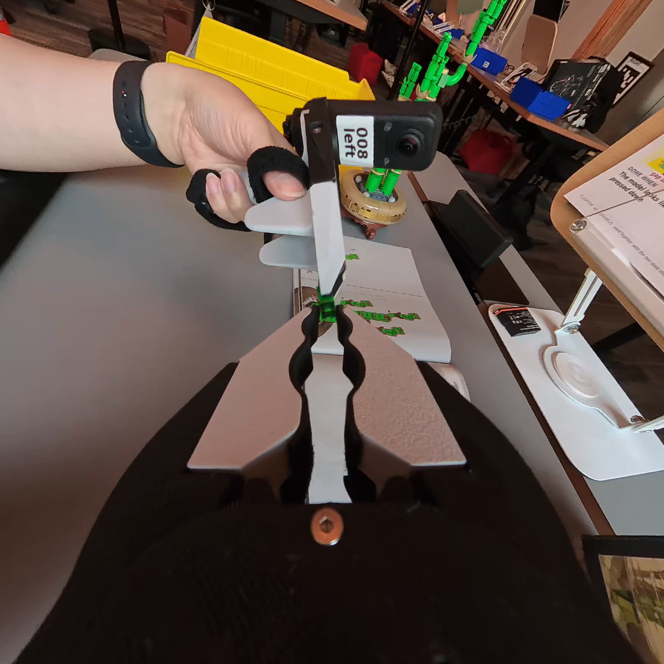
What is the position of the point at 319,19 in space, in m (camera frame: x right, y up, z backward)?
(-0.054, 1.383, -1.233)

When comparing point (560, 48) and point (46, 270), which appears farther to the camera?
point (560, 48)

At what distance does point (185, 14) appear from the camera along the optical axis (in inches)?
85.65

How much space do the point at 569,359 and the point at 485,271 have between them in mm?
171

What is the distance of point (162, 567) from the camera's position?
0.148 feet

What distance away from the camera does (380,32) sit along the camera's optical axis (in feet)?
12.253

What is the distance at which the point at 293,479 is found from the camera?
0.661 ft

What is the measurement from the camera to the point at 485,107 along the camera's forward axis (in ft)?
6.743

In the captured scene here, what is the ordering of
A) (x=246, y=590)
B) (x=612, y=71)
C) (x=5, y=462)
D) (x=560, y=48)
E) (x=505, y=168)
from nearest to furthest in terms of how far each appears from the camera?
(x=246, y=590) → (x=5, y=462) → (x=612, y=71) → (x=505, y=168) → (x=560, y=48)

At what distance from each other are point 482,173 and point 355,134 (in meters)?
3.563

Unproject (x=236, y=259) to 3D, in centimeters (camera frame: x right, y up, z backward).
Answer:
(-10.5, 7.9, -30.7)

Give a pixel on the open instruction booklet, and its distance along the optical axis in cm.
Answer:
(388, 287), 35.6 cm

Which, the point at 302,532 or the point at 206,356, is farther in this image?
the point at 206,356

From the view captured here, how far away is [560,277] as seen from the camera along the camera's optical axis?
7.088ft

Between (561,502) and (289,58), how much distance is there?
2.377 ft

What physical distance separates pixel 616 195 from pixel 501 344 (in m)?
0.183

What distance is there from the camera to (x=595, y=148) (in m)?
1.820

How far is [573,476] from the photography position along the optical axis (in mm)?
276
